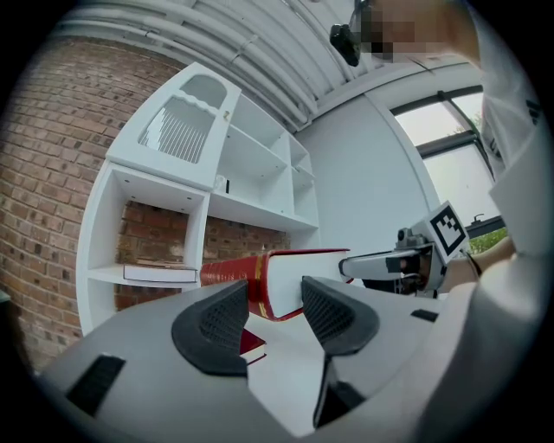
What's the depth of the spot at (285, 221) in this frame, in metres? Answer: 0.676 metres.
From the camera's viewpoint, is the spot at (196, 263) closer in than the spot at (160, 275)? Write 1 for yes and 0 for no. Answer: 0
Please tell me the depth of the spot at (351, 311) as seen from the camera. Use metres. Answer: 0.048 metres.
